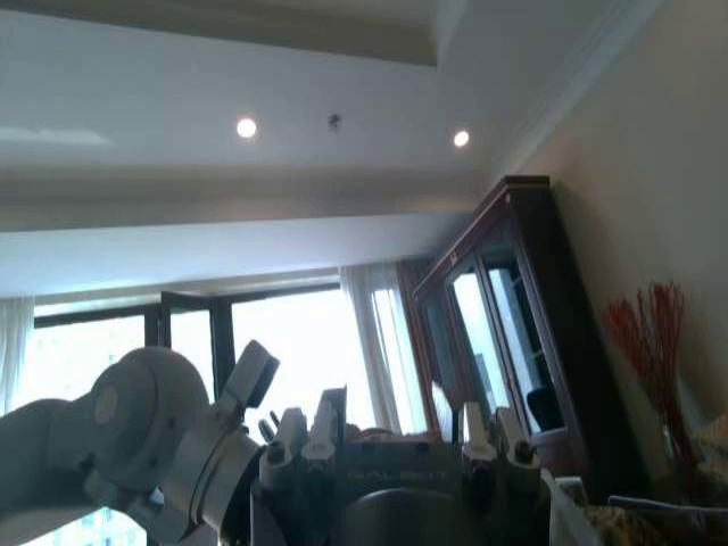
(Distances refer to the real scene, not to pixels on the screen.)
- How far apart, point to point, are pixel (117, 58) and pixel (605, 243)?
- about 292.1 centimetres
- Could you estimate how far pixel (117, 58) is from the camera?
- about 184.8 centimetres
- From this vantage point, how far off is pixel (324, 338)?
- about 381.8 centimetres
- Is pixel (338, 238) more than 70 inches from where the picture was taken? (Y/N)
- Y
